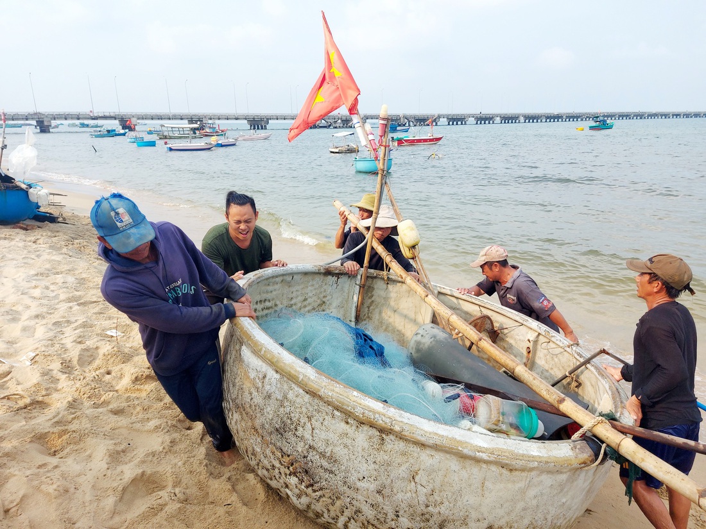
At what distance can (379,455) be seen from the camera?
1749 mm

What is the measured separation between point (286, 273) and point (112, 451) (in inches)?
69.3

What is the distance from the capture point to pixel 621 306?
7008mm

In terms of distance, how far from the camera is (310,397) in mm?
1892

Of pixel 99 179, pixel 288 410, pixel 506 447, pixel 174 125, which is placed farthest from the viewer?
pixel 174 125

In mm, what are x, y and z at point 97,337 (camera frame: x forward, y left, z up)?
(3992, 2468, -708)

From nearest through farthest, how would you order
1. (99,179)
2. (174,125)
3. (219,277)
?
(219,277), (99,179), (174,125)

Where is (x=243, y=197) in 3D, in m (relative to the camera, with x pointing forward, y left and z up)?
(3.17, 0.84, 0.51)

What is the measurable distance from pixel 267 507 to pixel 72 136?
303ft

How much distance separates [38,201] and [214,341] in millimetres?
8646

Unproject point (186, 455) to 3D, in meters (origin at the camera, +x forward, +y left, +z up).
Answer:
(2.69, 1.09, -1.25)

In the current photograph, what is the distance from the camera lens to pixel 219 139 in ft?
176

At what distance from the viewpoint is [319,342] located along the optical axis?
9.58ft

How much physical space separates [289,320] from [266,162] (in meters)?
31.9

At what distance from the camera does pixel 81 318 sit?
170 inches

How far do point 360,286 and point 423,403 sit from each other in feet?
5.81

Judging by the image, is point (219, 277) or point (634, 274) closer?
point (219, 277)

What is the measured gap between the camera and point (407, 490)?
5.72 ft

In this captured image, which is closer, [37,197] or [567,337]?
[567,337]

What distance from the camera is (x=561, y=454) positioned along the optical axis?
5.51 ft

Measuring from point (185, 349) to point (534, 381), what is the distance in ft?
6.32

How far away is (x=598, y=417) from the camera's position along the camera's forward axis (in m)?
1.81

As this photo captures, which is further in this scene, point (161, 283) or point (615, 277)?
point (615, 277)
